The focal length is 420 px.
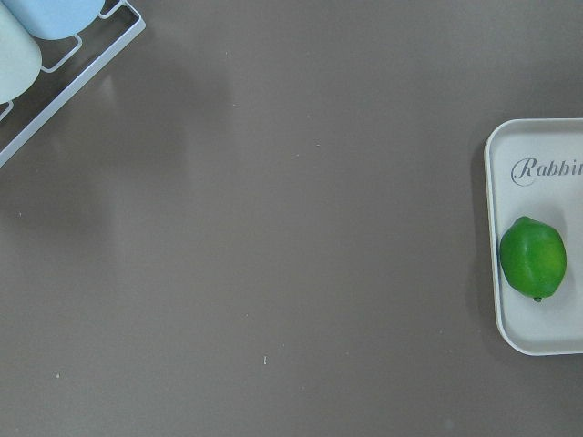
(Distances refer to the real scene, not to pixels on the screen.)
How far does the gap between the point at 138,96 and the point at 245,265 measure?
0.622 ft

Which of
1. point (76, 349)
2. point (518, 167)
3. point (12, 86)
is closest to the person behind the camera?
point (12, 86)

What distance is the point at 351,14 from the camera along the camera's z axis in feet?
1.361

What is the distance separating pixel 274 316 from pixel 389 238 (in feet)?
0.426

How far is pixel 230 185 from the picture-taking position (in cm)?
39.8

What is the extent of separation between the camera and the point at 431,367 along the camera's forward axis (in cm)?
39.0

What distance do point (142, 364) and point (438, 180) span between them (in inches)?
12.74

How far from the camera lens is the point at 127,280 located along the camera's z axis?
1.272 ft

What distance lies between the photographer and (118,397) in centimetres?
37.8

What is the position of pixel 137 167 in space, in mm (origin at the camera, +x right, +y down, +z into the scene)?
(-145, -50, 397)

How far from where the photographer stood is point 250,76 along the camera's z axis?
407 millimetres

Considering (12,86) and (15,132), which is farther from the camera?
(15,132)

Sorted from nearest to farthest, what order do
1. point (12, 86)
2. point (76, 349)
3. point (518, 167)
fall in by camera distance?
point (12, 86)
point (76, 349)
point (518, 167)

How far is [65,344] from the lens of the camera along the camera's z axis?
0.381 meters

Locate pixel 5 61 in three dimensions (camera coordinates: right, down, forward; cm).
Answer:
(-20.4, -11.3, 29.9)

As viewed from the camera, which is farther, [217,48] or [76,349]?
[217,48]

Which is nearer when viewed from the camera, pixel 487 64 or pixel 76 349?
pixel 76 349

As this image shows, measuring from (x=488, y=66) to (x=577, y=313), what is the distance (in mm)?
251

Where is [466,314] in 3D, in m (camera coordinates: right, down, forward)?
(0.164, 0.088, 0.395)

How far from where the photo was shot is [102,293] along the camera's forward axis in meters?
0.386

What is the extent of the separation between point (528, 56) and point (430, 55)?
0.099 m

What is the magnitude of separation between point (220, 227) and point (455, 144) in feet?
0.780

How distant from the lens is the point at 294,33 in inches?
16.20
